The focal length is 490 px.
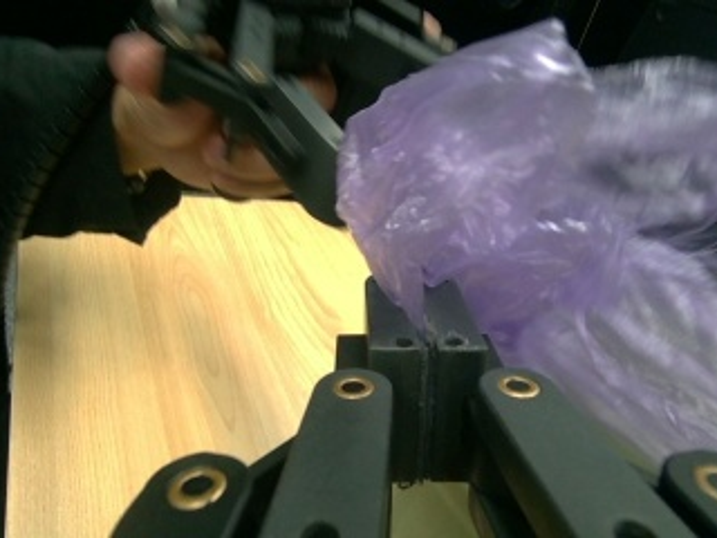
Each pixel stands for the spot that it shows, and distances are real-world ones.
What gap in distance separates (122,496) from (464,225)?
27.5cm

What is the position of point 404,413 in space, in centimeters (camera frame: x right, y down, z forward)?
(0.7, 2.3, 7.8)

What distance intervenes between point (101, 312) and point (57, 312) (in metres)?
0.030

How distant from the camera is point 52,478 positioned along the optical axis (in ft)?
0.892

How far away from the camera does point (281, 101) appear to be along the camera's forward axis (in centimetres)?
16.3

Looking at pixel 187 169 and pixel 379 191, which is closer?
pixel 379 191

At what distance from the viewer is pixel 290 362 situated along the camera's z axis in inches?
15.81

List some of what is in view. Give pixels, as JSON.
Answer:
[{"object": "purple bag", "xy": [516, 191]}]

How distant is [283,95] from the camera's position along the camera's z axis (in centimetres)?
16.2

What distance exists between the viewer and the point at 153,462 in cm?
29.7

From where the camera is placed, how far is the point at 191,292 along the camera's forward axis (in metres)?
0.433

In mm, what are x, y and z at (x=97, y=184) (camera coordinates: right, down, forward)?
(-140, -45, 263)

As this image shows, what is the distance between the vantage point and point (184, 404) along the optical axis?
33.8cm

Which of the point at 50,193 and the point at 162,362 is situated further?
the point at 162,362

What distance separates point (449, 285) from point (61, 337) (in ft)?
1.142

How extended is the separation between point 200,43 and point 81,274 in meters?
0.298

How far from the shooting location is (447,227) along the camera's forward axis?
93 millimetres

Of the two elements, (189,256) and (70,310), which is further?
(189,256)
